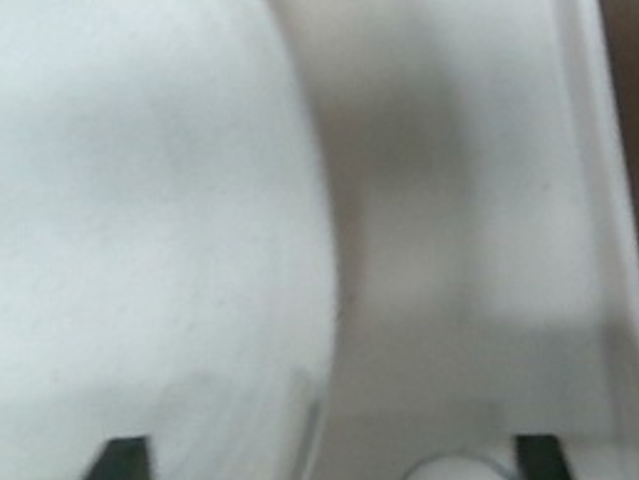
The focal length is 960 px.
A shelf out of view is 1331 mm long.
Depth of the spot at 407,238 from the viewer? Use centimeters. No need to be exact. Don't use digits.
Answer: Eighteen centimetres.
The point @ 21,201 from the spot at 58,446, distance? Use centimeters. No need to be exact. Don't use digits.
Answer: Five centimetres.
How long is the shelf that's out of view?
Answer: 1331 mm
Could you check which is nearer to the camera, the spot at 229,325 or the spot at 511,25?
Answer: The spot at 511,25.
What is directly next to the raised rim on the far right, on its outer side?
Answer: A brown area
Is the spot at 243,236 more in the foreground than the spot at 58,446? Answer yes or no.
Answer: Yes.
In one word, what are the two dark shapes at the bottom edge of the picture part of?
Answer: Gripper
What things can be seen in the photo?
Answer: A large pale round-edged object, a whitish surface with a raised rim, part of a small round outline, two dark gripper tips and a strip of brown.
